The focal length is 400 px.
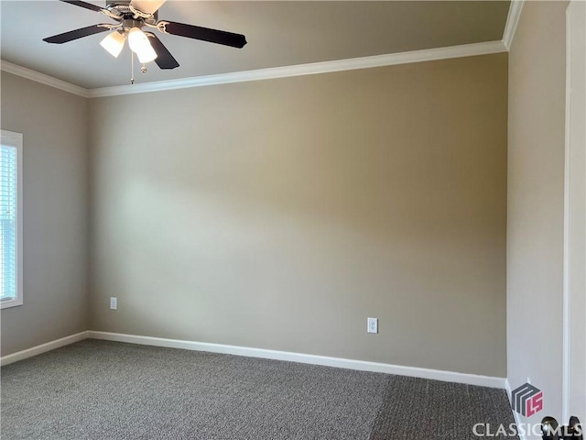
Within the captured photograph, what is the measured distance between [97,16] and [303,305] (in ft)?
8.68

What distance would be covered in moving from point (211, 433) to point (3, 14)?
293 cm

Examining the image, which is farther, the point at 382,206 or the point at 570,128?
the point at 382,206

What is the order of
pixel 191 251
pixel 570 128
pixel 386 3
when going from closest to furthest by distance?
1. pixel 570 128
2. pixel 386 3
3. pixel 191 251

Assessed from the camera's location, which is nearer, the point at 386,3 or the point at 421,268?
the point at 386,3

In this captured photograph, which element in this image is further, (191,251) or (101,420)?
(191,251)

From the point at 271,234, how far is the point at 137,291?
1581 millimetres

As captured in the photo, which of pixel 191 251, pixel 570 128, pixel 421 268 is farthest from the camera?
pixel 191 251

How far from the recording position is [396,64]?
3.21 m

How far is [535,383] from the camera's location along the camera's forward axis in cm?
192

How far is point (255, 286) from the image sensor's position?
3643mm

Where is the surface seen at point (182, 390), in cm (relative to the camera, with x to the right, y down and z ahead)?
(-81, 125, 292)

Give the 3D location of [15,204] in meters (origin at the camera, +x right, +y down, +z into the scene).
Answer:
(-2.45, -0.13, 3.50)

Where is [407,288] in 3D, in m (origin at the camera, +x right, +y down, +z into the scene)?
(0.93, 0.55, 3.20)

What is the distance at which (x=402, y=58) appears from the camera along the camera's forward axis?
317 centimetres

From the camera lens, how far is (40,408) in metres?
2.66

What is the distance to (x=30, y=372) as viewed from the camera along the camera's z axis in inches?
128

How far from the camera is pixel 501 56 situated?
116 inches

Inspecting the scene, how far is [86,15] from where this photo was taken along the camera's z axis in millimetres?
2566

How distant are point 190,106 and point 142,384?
2483 mm

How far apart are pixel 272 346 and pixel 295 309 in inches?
16.2

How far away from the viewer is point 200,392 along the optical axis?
2889 millimetres

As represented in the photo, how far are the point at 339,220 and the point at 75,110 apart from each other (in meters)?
2.94
